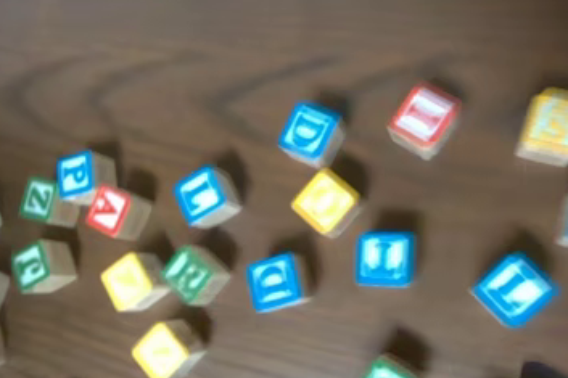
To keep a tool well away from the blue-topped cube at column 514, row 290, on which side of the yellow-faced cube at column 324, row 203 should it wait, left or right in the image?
left
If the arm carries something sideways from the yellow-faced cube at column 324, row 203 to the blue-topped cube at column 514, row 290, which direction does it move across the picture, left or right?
right
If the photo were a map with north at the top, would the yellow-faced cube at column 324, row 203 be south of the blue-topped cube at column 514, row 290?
no
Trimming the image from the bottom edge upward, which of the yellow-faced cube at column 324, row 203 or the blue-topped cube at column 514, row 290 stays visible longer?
the yellow-faced cube
